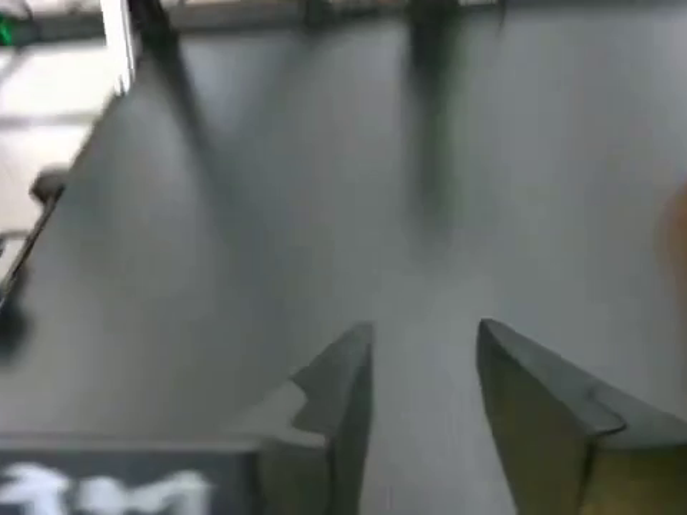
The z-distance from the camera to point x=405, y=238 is 14.0 inches.
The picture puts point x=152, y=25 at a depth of 23.5 inches.
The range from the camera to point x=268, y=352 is 12.4 inches.
